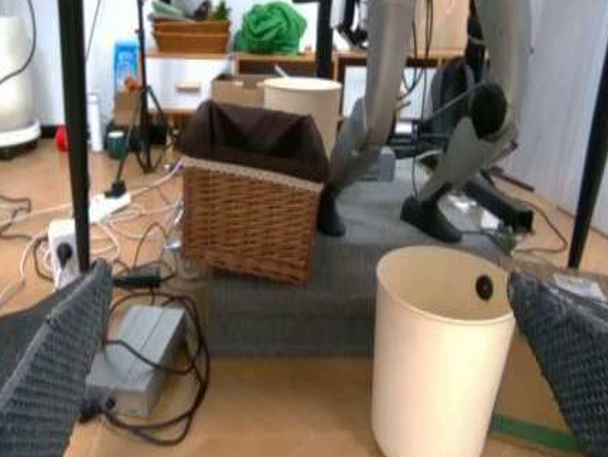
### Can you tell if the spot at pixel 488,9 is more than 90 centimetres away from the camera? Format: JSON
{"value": true}

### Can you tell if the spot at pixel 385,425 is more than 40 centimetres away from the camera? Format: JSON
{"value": true}

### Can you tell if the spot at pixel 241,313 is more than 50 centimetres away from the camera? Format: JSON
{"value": true}

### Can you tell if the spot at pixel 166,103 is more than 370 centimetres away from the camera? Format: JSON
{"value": false}

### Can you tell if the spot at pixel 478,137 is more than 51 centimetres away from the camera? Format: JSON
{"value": true}

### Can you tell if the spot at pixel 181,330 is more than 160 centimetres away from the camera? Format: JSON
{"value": false}

